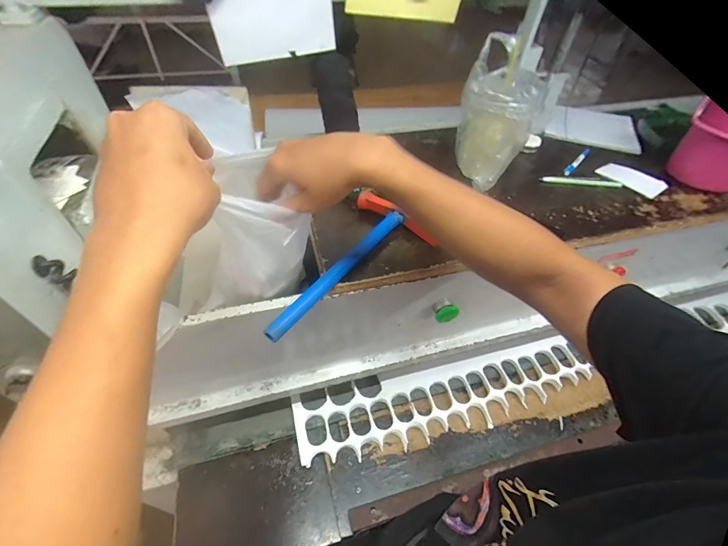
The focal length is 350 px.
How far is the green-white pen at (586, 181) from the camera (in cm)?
62.5
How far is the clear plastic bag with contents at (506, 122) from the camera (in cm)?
57.0
